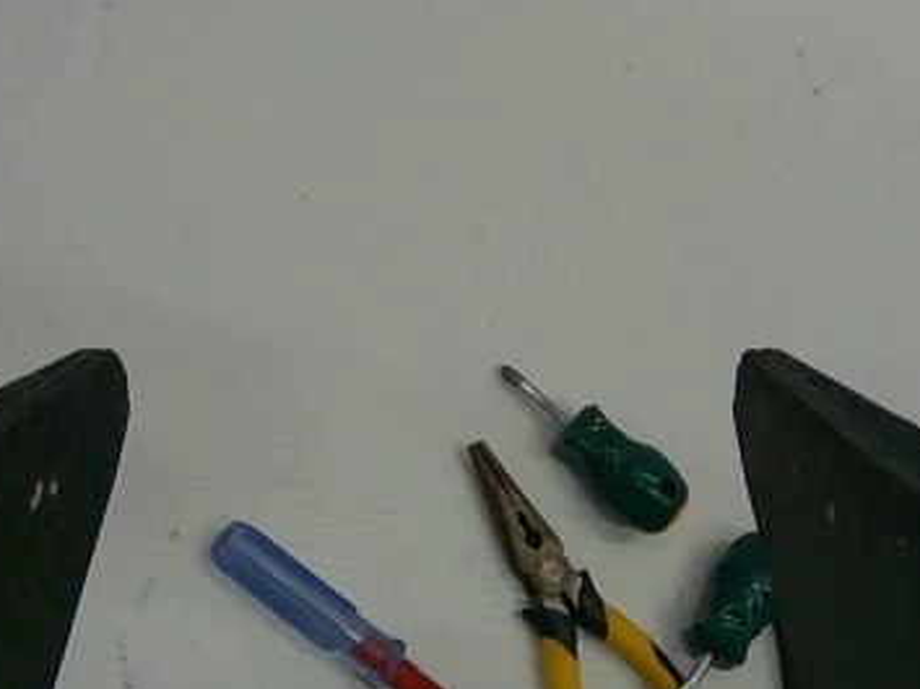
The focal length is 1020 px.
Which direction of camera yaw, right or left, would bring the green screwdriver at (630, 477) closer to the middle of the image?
Right
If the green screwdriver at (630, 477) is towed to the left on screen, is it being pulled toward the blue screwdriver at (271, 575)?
Yes
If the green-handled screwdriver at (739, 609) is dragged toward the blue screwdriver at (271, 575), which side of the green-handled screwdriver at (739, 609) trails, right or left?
Right
